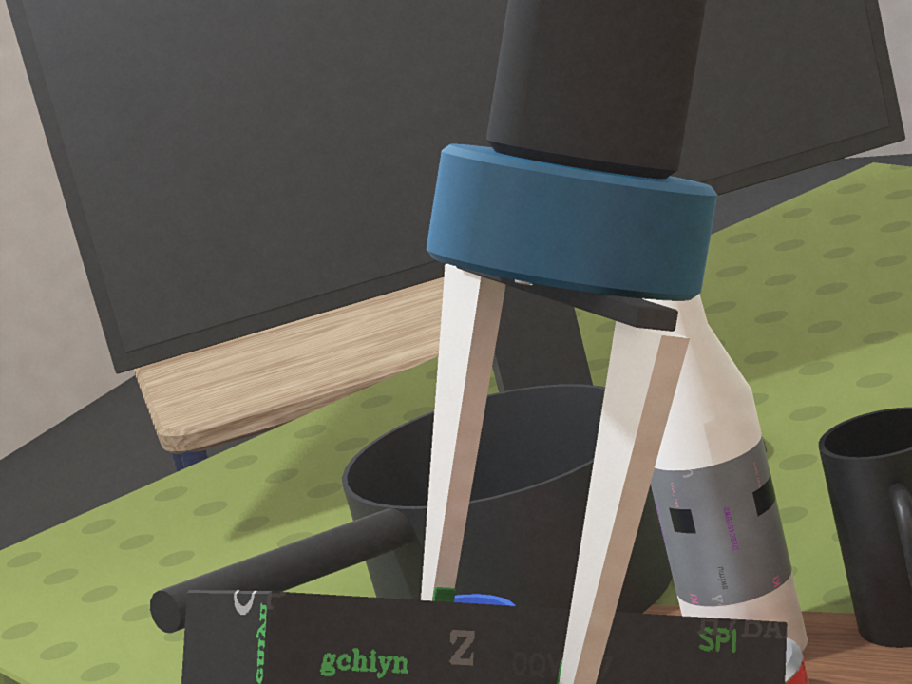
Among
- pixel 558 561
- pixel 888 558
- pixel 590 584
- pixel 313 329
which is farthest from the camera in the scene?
pixel 313 329

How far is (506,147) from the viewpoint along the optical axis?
772 mm

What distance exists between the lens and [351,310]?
10.793 ft

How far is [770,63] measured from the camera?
5.628 feet

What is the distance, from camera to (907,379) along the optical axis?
1774 mm

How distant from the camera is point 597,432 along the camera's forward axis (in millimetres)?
1615

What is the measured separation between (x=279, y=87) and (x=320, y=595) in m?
0.930

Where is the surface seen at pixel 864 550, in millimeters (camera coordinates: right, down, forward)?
(203, 104, 1400)

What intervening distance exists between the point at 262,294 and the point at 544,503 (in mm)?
285

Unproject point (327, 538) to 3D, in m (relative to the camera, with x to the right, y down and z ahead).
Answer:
(-0.067, 0.101, 1.455)

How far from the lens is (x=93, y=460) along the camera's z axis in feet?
14.781

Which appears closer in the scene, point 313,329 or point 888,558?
point 888,558

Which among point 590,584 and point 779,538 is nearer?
point 590,584

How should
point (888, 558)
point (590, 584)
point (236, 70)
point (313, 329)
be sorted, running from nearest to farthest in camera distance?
point (590, 584) → point (888, 558) → point (236, 70) → point (313, 329)

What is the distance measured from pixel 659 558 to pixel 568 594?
0.232ft

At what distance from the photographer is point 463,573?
149.3 cm

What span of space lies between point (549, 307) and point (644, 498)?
99.3 centimetres

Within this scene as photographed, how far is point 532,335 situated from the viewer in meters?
1.738

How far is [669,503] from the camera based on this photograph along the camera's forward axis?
1.405 m

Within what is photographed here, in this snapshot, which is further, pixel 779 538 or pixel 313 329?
pixel 313 329

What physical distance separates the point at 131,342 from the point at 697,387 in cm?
43.0

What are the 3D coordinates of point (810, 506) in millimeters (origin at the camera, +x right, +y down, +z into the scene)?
(204, 95, 1616)

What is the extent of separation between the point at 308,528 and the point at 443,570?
0.949 metres
